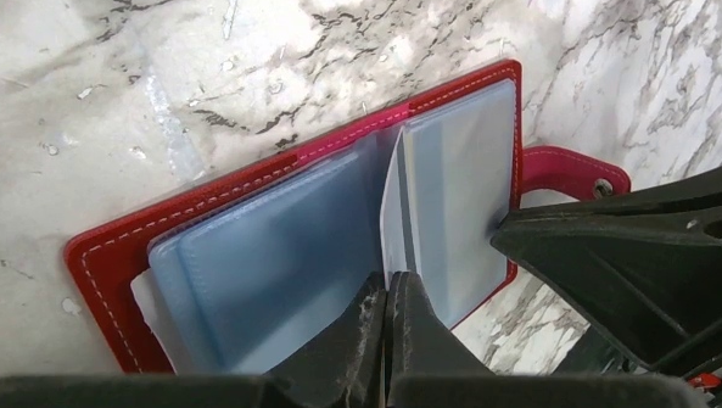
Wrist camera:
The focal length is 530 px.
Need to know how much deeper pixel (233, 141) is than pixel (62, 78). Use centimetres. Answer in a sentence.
Seen from the camera, pixel (233, 141) lies further off than pixel (62, 78) by about 2.7 centimetres.
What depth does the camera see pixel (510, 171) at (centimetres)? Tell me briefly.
The scene depth at pixel (510, 171) is 20.8 centimetres.
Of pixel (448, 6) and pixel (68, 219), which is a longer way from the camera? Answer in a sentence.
Of pixel (448, 6) and pixel (68, 219), the more remote from the camera is pixel (448, 6).
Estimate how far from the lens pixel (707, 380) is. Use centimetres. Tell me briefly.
The depth of pixel (707, 380) is 17.2 centimetres.
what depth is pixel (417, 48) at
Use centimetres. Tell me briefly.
The distance from the camera to pixel (417, 48) is 16.6 centimetres.
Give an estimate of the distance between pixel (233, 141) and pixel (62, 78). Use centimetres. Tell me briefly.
The straight-line distance between pixel (233, 141) and pixel (62, 78) is 3.8 centimetres.
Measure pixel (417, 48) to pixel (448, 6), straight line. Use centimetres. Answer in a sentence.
In the real scene, pixel (417, 48) and pixel (448, 6) are separated by 1.8 centimetres, point to point.
